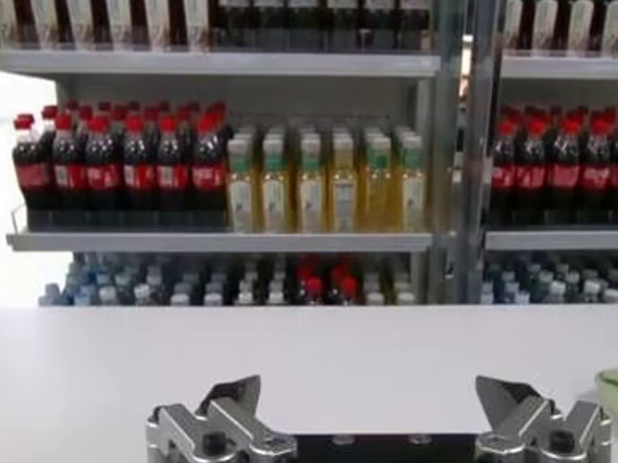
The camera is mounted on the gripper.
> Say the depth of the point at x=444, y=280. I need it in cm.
108.1
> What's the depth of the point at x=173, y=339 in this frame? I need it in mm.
533
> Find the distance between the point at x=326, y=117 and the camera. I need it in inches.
55.1
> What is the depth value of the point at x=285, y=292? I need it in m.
1.224
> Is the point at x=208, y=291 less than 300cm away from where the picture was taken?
Yes
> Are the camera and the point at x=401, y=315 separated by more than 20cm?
Yes
